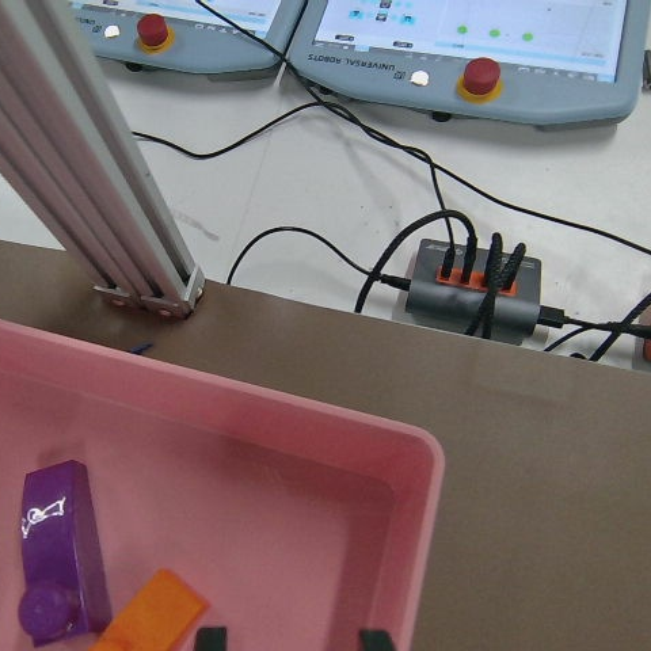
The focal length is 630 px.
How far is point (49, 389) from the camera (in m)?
0.409
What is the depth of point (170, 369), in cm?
29.7
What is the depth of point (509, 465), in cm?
35.2
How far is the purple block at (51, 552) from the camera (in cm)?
34.7
